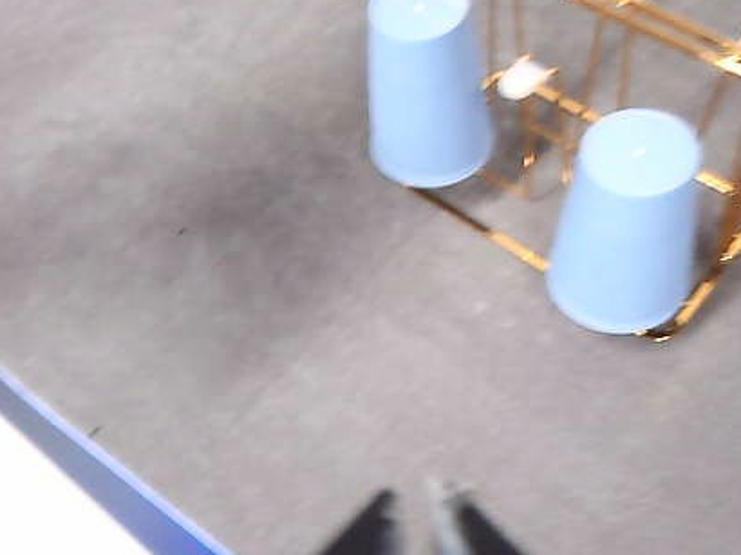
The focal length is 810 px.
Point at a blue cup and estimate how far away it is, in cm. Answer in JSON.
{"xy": [432, 125], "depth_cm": 48.3}
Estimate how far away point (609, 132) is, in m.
0.400
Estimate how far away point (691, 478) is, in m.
0.466
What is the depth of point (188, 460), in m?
0.505
